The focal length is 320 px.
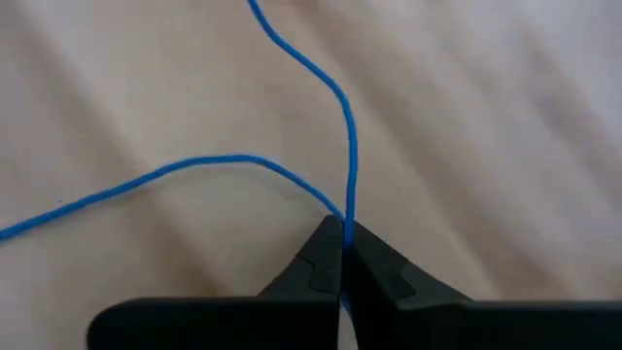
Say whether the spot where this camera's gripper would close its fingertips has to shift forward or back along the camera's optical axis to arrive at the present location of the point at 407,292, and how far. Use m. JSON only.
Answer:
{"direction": "back", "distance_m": 0.049}

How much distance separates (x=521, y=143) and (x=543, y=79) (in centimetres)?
4.9

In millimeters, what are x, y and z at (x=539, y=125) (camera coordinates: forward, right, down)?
(170, 124, -28)

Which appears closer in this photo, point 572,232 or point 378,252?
point 378,252

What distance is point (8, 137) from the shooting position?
93mm

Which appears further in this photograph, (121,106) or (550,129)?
(550,129)

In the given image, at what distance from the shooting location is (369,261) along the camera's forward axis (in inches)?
2.90

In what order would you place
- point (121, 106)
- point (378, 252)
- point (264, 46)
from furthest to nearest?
1. point (264, 46)
2. point (121, 106)
3. point (378, 252)

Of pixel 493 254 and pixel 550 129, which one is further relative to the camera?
pixel 550 129

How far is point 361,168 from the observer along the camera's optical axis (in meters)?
0.129

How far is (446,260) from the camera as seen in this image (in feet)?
0.434

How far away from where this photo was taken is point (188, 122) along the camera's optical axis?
0.111 meters

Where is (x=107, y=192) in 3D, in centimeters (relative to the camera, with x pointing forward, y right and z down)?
(9.8, -6.4, 0.5)

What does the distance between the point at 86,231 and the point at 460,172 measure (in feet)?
0.483

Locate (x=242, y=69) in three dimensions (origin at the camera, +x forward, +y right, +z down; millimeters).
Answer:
(122, -27, -42)

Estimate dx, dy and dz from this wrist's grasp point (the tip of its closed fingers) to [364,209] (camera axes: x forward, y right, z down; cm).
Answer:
(1.6, 1.0, -0.5)

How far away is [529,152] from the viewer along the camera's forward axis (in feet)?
0.536

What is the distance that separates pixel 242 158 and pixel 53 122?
59 mm

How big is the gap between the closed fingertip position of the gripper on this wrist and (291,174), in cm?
2.8

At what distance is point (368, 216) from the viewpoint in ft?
0.411

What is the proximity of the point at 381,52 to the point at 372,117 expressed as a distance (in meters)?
0.034

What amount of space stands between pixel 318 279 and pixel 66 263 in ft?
0.256

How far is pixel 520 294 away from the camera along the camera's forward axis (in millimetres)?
141

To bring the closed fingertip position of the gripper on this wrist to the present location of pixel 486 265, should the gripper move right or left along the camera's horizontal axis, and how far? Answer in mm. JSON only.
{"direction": "right", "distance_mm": 66}

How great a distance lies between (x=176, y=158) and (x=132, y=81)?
0.102 feet

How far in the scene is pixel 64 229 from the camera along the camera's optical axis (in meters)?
0.093

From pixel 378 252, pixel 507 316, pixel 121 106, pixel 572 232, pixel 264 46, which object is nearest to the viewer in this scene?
pixel 507 316
